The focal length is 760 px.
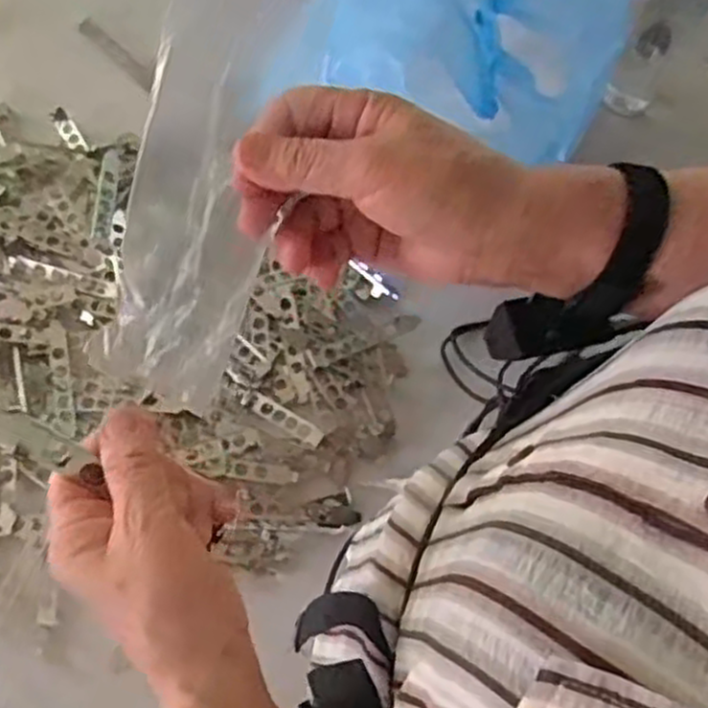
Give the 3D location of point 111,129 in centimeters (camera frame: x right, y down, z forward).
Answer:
(-26.5, -23.6, 85.8)

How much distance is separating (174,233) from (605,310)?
0.530m

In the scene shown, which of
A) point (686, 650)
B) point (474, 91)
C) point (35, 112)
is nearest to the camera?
point (686, 650)

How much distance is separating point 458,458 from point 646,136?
63.6 cm

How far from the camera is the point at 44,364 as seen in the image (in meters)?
0.735

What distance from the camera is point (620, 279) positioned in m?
0.401

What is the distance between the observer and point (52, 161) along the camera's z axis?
818mm

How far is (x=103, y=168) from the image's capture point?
0.812m

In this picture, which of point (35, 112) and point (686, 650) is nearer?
point (686, 650)

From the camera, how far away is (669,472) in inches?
9.15

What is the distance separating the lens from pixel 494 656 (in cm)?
21.3

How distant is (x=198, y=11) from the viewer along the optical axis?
87.1cm

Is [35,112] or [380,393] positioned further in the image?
[35,112]

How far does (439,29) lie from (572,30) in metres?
0.134

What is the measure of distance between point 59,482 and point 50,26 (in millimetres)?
746

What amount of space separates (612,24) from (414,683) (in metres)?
0.671

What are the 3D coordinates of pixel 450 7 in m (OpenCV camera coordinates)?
(0.078, -0.286, 0.708)

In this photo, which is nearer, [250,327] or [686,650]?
[686,650]

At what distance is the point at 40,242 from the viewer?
778mm

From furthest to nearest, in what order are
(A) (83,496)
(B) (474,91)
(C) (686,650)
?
(B) (474,91) → (A) (83,496) → (C) (686,650)

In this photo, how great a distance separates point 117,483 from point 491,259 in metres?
0.204

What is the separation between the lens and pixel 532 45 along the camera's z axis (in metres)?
0.744

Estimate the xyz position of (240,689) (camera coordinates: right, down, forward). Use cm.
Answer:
(-5.0, 14.7, 31.3)
